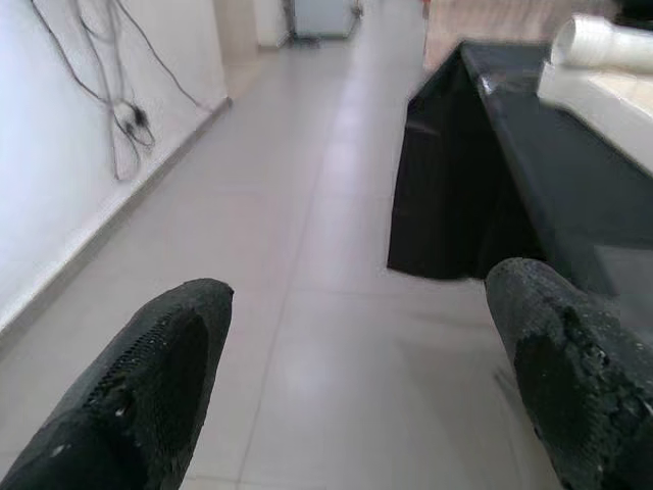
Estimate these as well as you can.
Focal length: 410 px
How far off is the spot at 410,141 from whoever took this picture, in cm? It's 78.5 cm away.
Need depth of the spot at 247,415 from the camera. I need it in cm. It's 89.6 cm away.
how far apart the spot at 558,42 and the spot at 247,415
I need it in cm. Close to 85.1 cm.
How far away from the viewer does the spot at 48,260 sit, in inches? 45.3 in from the camera.
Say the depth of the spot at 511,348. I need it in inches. Roughly 3.5 in from the viewpoint.
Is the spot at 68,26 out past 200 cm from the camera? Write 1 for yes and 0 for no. 0
